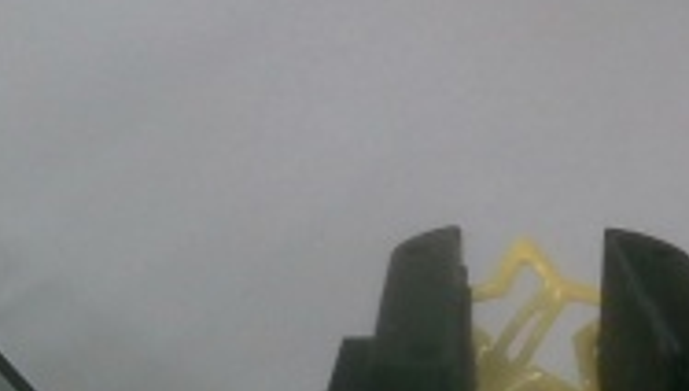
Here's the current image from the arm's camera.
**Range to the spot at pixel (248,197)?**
0.22m

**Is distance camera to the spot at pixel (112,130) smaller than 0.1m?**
Nope

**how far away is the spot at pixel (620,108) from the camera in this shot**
0.25m

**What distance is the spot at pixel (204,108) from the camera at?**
0.24m

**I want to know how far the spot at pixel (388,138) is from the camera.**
0.24m

